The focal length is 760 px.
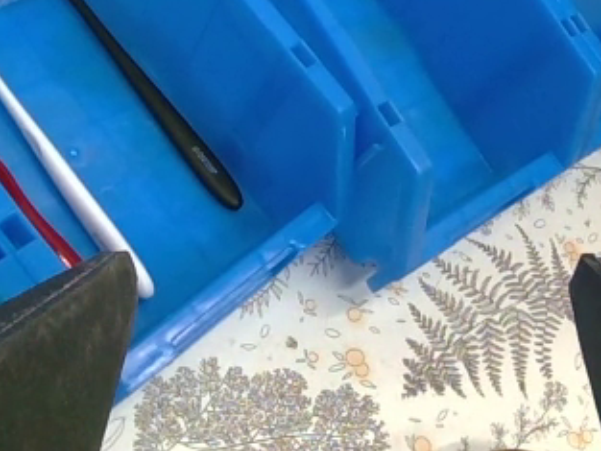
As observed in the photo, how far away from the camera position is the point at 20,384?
0.106 metres

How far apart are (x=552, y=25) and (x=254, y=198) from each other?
7.54 inches

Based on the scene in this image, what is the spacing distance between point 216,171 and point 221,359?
0.322 ft

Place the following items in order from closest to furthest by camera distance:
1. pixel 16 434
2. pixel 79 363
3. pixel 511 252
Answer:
pixel 16 434 → pixel 79 363 → pixel 511 252

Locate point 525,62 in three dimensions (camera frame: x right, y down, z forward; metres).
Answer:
(0.132, -0.096, 0.429)

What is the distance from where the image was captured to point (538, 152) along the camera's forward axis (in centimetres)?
45.2

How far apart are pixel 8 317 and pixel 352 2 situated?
426 mm

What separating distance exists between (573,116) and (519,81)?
40 mm

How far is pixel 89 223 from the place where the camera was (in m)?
0.372

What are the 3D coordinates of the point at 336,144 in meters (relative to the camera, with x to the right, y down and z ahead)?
(0.017, -0.036, 0.337)

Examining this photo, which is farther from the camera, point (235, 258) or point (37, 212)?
point (235, 258)

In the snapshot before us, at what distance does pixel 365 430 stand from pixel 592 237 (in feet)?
0.728

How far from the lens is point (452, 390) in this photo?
428 mm

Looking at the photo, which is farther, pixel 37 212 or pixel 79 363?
pixel 37 212

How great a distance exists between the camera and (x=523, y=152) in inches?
18.13

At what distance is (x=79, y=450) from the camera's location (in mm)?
128

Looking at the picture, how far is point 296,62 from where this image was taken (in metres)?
0.327

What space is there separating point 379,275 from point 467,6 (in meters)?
0.179

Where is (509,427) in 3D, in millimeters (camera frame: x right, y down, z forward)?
(122, 116, 434)

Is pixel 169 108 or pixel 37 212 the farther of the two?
pixel 169 108

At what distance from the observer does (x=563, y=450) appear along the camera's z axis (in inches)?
17.39

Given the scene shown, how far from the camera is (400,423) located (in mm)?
410

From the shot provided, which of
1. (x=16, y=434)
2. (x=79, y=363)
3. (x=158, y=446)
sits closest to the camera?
(x=16, y=434)
